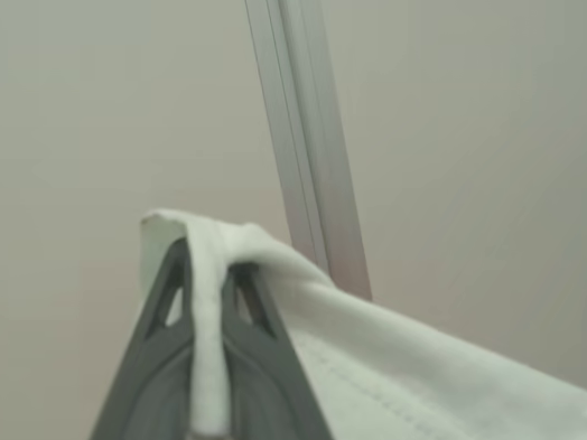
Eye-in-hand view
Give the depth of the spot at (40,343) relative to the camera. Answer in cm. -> 36.0 cm from the camera.
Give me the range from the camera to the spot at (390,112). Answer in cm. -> 47.6 cm from the camera.
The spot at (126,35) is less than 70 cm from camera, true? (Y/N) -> Y.
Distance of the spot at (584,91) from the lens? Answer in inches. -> That's 21.3 in.
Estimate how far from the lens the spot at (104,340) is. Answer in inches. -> 14.8 in.
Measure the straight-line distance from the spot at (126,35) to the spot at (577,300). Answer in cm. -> Best guess: 47.1 cm.
